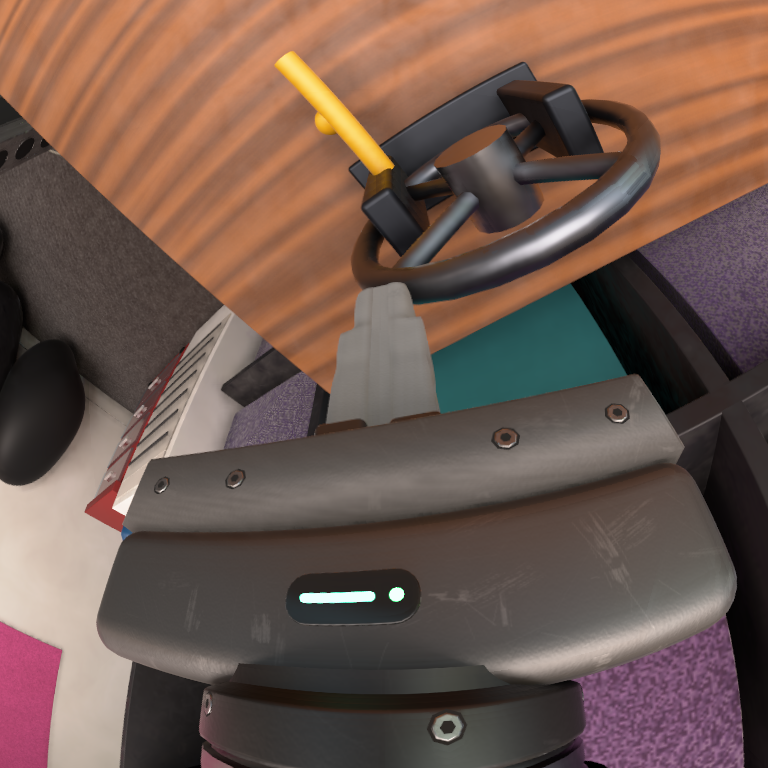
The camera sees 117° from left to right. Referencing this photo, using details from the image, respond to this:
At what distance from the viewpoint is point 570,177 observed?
13.2 cm

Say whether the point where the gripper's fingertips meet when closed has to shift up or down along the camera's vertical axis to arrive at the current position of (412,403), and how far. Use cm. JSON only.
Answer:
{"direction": "down", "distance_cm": 3.6}

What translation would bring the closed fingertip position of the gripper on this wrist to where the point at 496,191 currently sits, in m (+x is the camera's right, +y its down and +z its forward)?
(0.053, -0.062, 0.011)

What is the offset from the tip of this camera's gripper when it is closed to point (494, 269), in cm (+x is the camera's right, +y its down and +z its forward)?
(3.6, -0.7, -3.0)

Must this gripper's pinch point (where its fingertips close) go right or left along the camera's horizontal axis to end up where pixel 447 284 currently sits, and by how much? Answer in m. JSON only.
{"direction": "right", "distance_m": 0.022}

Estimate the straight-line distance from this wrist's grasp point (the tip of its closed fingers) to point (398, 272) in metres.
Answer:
0.01

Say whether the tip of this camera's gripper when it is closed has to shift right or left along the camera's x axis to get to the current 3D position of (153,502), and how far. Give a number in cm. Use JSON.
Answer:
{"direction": "left", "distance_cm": 5.1}

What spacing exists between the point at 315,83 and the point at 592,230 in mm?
193

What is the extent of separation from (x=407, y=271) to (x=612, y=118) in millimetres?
141

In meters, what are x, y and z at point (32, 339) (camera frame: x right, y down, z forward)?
(-1.883, -0.238, 1.377)

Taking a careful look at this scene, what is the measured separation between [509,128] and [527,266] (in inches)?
6.55

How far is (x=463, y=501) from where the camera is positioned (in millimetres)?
53

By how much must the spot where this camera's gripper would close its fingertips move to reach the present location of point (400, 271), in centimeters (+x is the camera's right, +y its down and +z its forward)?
(0.6, -1.5, 0.1)

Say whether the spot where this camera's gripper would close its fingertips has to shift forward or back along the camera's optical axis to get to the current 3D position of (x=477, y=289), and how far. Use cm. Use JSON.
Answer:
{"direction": "back", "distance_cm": 2.0}

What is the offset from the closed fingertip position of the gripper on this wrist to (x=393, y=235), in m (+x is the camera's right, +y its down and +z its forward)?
(0.004, -0.055, 0.057)

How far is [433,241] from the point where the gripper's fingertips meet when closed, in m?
0.04

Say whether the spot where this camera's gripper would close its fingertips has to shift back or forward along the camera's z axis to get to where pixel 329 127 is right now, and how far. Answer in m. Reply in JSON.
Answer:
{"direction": "forward", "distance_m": 0.057}

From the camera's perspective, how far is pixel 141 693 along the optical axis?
16.50 inches

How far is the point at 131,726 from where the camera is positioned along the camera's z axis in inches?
14.16

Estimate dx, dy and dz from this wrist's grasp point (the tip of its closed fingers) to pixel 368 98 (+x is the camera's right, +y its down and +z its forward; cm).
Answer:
(-1.3, -18.7, 8.0)
